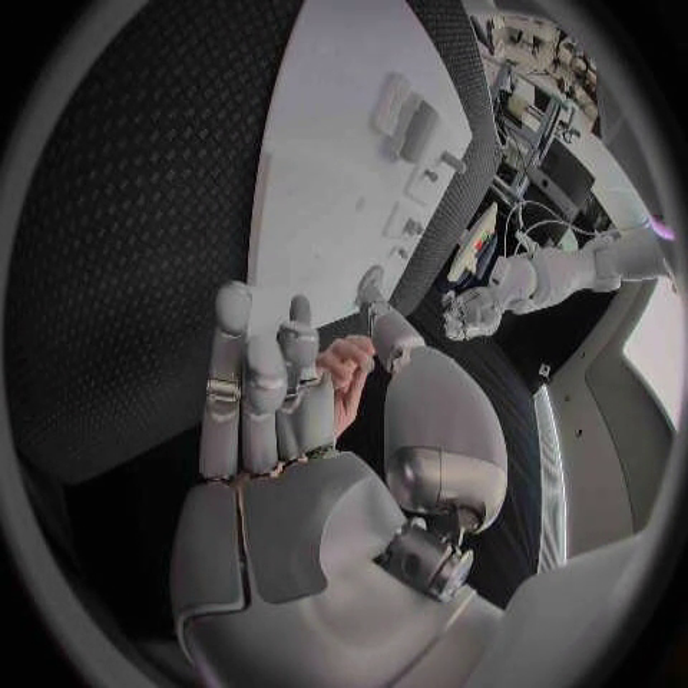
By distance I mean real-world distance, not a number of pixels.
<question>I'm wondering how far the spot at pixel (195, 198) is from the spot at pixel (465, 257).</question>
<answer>around 1620 millimeters</answer>
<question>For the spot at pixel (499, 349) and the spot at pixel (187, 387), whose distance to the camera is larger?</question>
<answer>the spot at pixel (499, 349)</answer>
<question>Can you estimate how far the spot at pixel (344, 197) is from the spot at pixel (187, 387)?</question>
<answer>around 285 millimeters</answer>
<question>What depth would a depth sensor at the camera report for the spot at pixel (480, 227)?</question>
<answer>around 1035 millimeters</answer>
